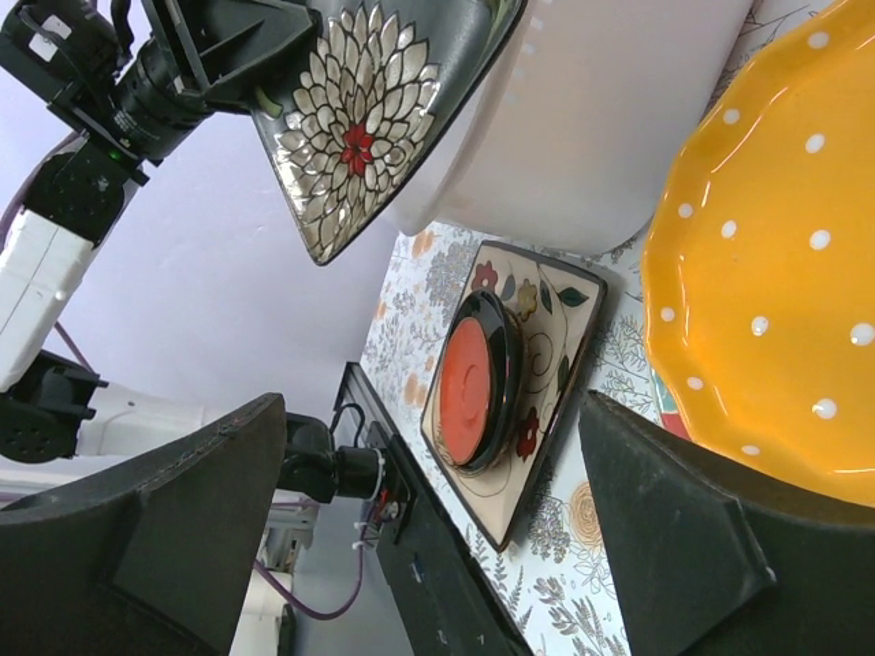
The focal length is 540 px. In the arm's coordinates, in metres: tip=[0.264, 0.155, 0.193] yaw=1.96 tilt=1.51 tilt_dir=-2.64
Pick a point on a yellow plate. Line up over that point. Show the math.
Yellow plate: pixel (760, 252)
Going straight down, the gripper lands at: (787, 479)
Gap right in the image ≈ 0.026 m (as if seen from straight overhead; perspective puts the point's pixel left of the landing spot)
Gap up in the image ≈ 0.093 m
Image right, in the arm's axes = (cos(yaw), sin(yaw)) = (cos(1.96), sin(1.96)) = (-0.379, 0.925)
Image up, in the arm's axes = (-sin(yaw), cos(yaw)) = (-0.925, -0.379)
Move = gap right × image right + gap up × image up = 0.026 × (-0.379, 0.925) + 0.093 × (-0.925, -0.379) = (-0.096, -0.011) m
New position = tip + move = (0.264, 0.155) + (-0.096, -0.011) = (0.168, 0.144) m
Length of the move = √((-0.096)² + (-0.011)²) = 0.097 m
Lined up before the move (within 0.02 m)? 0.097 ≥ 0.02, so no
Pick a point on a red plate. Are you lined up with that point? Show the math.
Red plate: pixel (466, 383)
Going straight down, the gripper lands at: (787, 479)
Gap right in the image ≈ -0.226 m
Gap up in the image ≈ 0.145 m
Image right, in the arm's axes = (cos(yaw), sin(yaw)) = (cos(1.96), sin(1.96)) = (-0.379, 0.925)
Image up, in the arm's axes = (-sin(yaw), cos(yaw)) = (-0.925, -0.379)
Move = gap right × image right + gap up × image up = -0.226 × (-0.379, 0.925) + 0.145 × (-0.925, -0.379) = (-0.048, -0.264) m
New position = tip + move = (0.264, 0.155) + (-0.048, -0.264) = (0.216, -0.109) m
Length of the move = √((-0.048)² + (-0.264)²) = 0.268 m
Lined up (within 0.02 m)? 0.268 ≥ 0.02, so no
